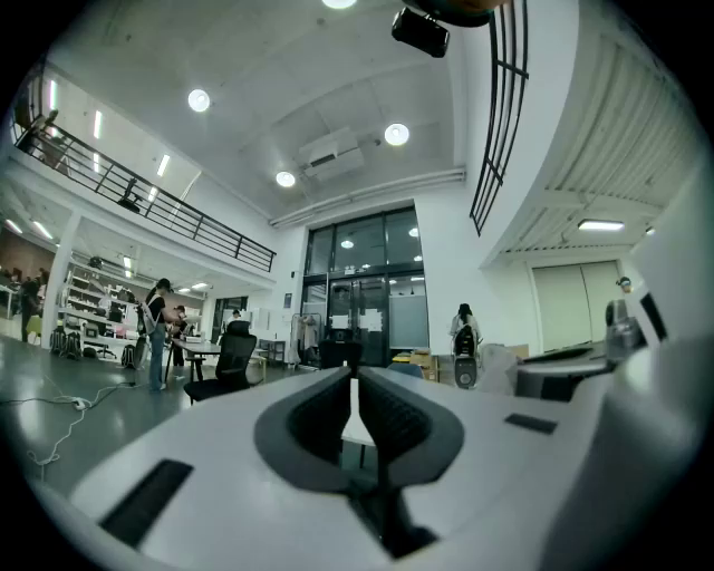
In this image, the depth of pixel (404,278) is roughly 394 centimeters.
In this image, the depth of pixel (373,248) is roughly 450 centimeters.
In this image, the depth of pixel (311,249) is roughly 533 centimeters.
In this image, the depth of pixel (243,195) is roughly 420 centimeters.
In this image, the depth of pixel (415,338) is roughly 347 centimeters.
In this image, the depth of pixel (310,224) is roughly 519 centimeters.
